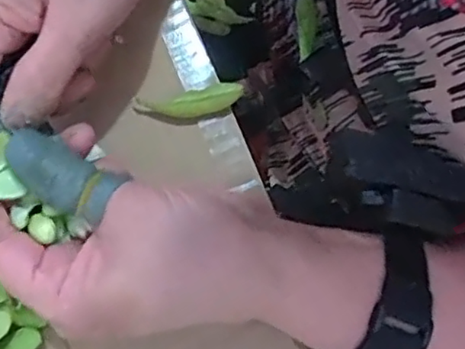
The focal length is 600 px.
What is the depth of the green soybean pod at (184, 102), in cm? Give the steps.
Edges: (136, 110), (243, 87)
Physical size ≈ 5.5 cm
Size in pixels = √((243 - 136)² + (110 - 87)²) = 109 px
Distance = focal length × physical size / size in pixels = 600 × 5.5 / 109 = 30.3 cm
